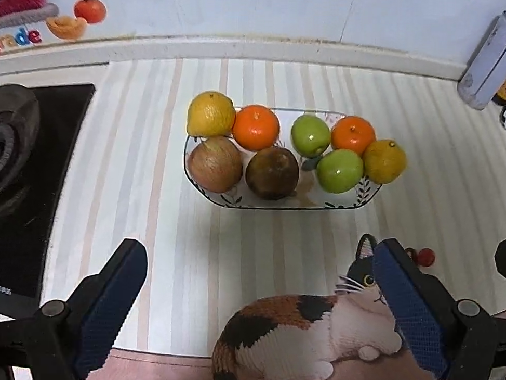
In the image, which direction should the gas stove at (6,136) be nudged to increase its distance from the yellow fruit at (211,115), left or right?
(A) left
(B) right
-> A
Would the gas stove at (6,136) sit on the right once the photo is rotated through 180 degrees?
(A) yes
(B) no
-> A
